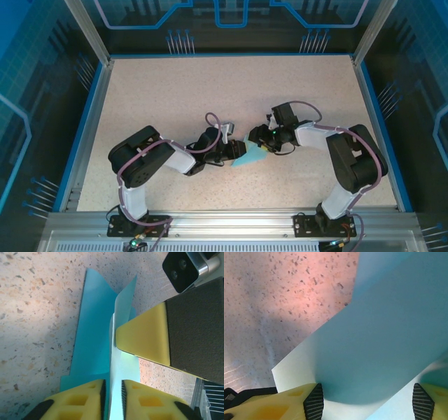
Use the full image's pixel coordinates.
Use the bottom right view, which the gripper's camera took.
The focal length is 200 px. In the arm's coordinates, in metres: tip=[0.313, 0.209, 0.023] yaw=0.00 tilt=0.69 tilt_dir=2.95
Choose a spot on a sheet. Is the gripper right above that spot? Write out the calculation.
Sheet: pixel (414, 312)
Where the gripper would land: (368, 393)
Gap right in the picture: about 0.019 m
Gap up in the picture: about 0.043 m
Picture right, in the arm's axes = (cos(yaw), sin(yaw)) = (cos(0.00), sin(0.00)) = (1.000, 0.000)
Picture up, in the arm's axes = (-sin(yaw), cos(yaw)) = (0.000, 1.000)
Move = gap right * picture right + gap up * picture up = 0.019 * (1.000, 0.000) + 0.043 * (0.000, 1.000) = (0.019, 0.043) m
Target = tip + move = (0.313, 0.209) + (0.019, 0.043) = (0.332, 0.252) m
Distance to move = sqrt(0.019^2 + 0.043^2) = 0.047 m
Lined up (within 0.02 m)? 0.047 >= 0.02, so no
